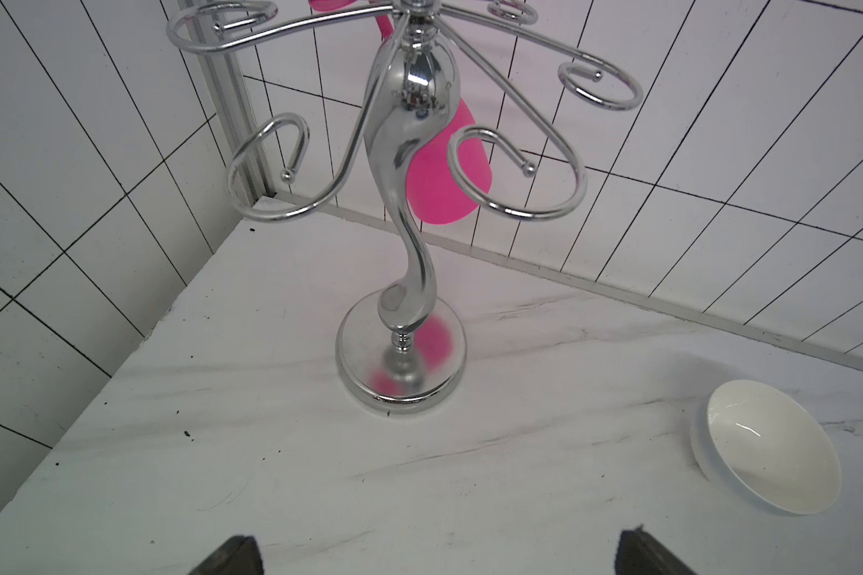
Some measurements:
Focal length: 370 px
fingers to the chrome hook stand at pixel [401, 346] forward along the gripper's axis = 0.290 m
the chrome hook stand at pixel [401, 346] horizontal side vs hand = Left
